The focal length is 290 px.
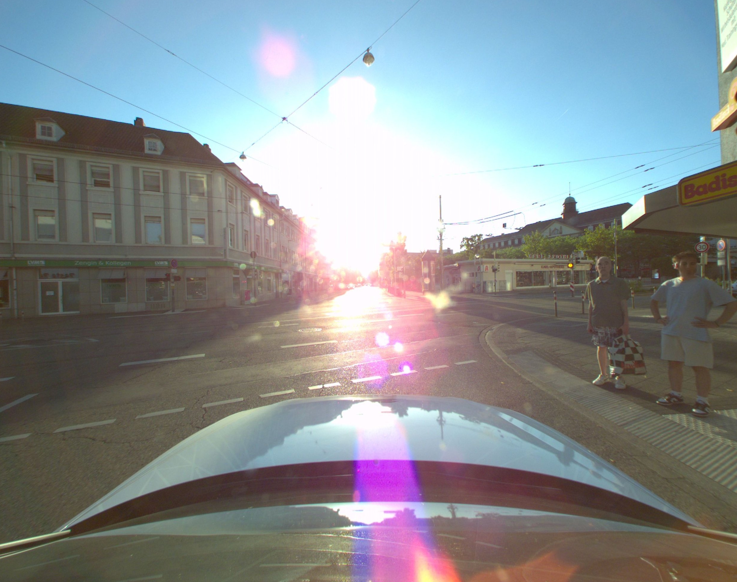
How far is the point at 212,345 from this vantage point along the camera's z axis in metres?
7.63

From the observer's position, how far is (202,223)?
22899mm

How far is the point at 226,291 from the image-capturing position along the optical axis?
23556mm

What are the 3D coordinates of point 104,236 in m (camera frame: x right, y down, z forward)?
(-18.76, -3.84, 20.56)

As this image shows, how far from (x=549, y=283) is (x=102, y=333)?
4539 cm

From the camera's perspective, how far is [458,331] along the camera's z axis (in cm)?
879

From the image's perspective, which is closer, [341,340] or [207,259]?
[341,340]

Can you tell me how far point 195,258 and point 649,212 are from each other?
2548 centimetres

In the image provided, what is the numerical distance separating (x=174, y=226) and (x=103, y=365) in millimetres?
19695

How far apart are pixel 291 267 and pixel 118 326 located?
31.5 metres

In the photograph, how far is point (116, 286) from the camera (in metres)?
20.7

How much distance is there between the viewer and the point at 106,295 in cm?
2048

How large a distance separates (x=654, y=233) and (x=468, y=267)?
28248 millimetres

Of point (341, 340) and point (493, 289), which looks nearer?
point (341, 340)

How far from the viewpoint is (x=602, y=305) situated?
413cm

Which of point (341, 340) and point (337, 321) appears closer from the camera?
point (341, 340)

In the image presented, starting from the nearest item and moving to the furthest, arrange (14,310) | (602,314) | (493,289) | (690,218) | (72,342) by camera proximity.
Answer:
(602,314) < (690,218) < (72,342) < (14,310) < (493,289)

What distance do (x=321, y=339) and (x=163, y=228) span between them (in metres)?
20.6

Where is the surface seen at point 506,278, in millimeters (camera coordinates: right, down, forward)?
(17281, -1522, 36033)

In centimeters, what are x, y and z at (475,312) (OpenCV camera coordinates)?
(508, 99, 1368)

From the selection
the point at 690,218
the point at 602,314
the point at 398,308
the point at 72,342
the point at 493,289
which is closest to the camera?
the point at 602,314

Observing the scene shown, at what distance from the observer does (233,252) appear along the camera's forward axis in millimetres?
25140

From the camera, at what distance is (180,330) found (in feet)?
34.9
